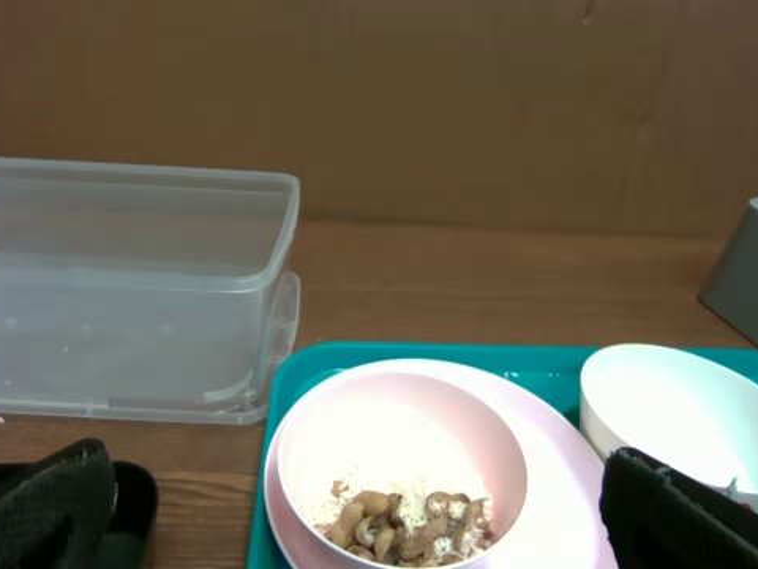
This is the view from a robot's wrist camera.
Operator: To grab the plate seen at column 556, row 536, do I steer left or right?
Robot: right
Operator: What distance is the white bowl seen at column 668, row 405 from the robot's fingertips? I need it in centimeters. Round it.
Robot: 32
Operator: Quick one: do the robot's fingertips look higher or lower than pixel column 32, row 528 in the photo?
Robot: higher
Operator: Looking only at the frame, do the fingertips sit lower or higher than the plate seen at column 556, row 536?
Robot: higher
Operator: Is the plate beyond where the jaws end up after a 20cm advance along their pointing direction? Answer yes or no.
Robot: no
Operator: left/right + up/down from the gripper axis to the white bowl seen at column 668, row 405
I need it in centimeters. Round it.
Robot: 21 right / 15 down
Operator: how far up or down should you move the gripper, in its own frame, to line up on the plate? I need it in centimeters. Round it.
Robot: 16 down
